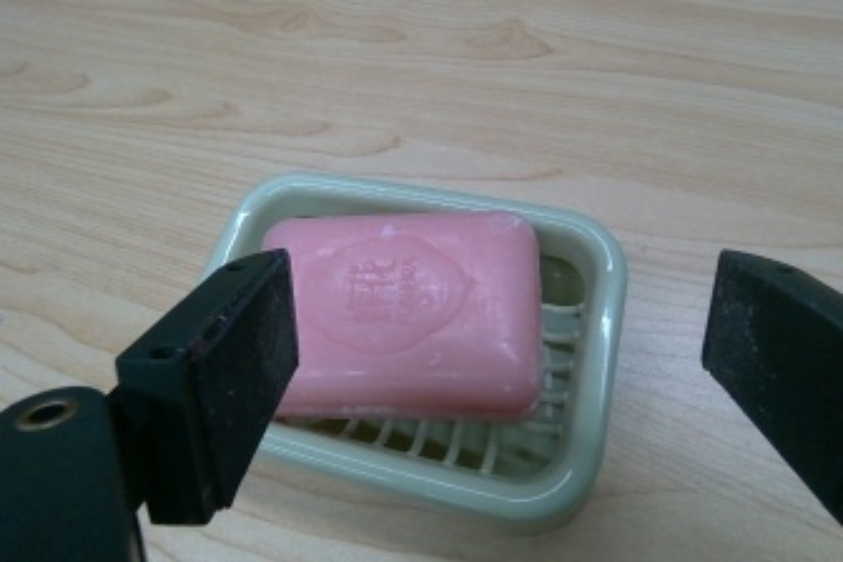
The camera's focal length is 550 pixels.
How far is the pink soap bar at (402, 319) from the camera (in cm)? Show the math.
Actual size ≈ 5.3 cm
Endpoints: (402, 214), (402, 417)
Apparent size = 417 - 214 = 203 px
Depth = focal length · actual size / apparent size = 550 · 5.3 / 203 = 14.4 cm
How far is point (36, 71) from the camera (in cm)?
27.3
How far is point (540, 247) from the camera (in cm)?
16.0
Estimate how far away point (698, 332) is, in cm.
16.9
